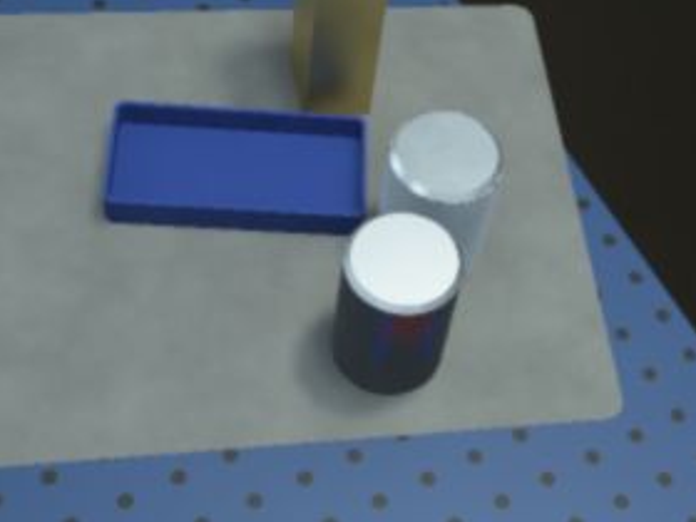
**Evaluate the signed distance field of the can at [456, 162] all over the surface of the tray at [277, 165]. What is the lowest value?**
0.4in

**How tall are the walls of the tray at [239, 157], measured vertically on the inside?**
0.9in

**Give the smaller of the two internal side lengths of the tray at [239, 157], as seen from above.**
3.2in

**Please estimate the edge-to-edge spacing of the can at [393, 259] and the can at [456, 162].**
0.6in

